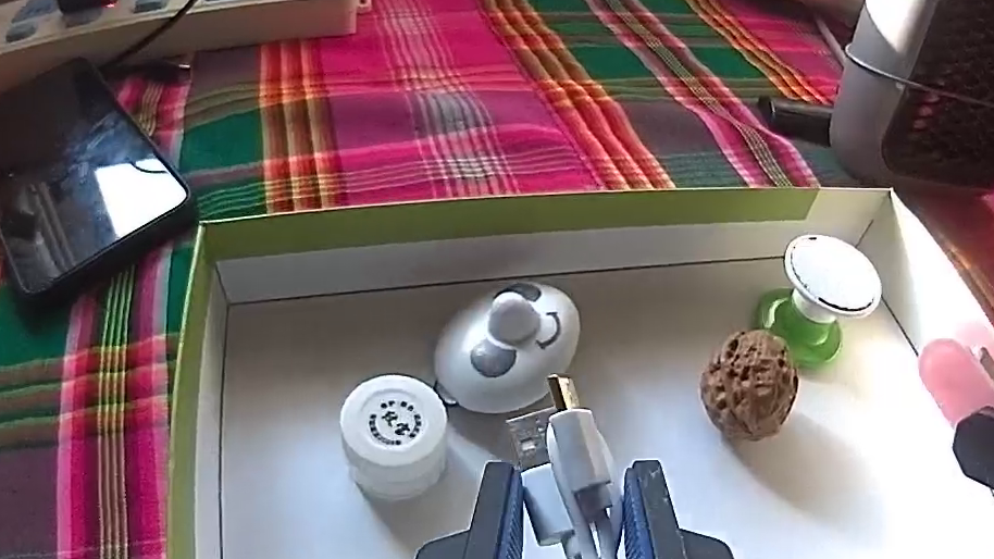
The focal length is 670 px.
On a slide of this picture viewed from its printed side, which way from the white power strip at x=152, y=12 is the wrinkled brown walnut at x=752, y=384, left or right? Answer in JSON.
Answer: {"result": "right"}
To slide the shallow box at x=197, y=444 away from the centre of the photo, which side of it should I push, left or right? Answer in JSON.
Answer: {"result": "right"}
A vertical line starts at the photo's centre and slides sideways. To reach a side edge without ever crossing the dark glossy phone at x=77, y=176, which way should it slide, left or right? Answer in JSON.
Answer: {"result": "right"}
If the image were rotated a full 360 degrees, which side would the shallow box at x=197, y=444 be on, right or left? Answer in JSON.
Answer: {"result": "left"}
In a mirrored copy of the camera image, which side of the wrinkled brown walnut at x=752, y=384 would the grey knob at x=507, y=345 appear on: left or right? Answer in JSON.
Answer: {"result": "right"}
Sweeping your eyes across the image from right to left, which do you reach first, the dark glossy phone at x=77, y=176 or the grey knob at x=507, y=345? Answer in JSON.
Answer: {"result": "the grey knob"}
